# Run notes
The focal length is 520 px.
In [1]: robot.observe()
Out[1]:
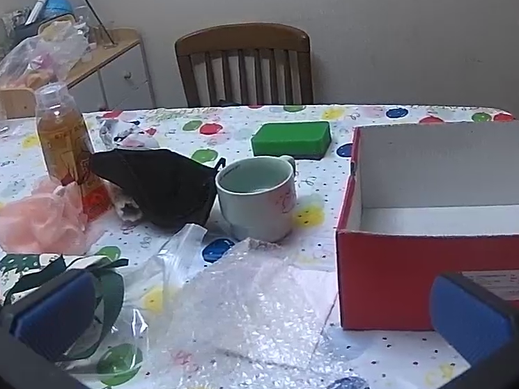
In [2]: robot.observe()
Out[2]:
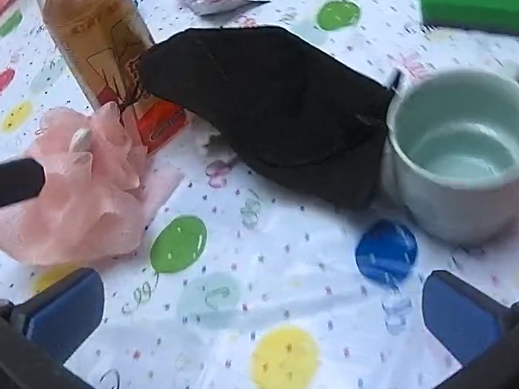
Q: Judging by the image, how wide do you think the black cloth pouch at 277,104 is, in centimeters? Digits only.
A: 9.0
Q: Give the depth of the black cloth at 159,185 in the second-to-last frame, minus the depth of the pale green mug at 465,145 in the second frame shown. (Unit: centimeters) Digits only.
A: 32.1
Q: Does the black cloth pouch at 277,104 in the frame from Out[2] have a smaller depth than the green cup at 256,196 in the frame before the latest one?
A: Yes.
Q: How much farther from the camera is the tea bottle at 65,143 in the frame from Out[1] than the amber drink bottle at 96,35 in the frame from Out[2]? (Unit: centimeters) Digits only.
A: 27.4
